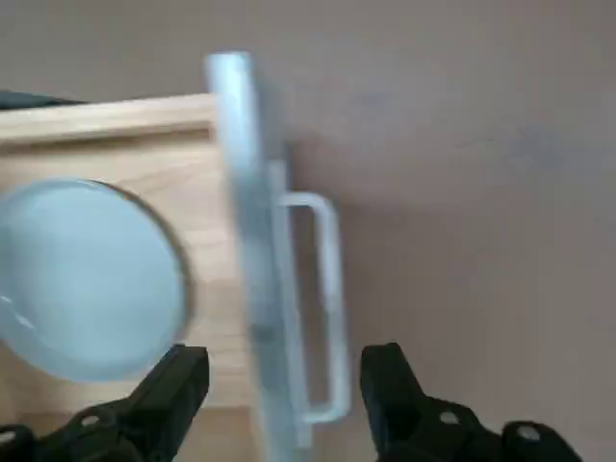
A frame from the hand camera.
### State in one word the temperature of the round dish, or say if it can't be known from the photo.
Unknown

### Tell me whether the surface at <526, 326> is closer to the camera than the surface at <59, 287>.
no

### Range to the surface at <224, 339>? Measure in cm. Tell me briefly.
Estimated at 34.7 centimetres.

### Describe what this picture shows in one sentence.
A black two-fingered gripper is above an open wooden drawer with a white handle, and a pale round plate lies inside the drawer.

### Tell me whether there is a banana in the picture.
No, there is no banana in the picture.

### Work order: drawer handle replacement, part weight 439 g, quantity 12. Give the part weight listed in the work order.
The part weight listed is 439 g.

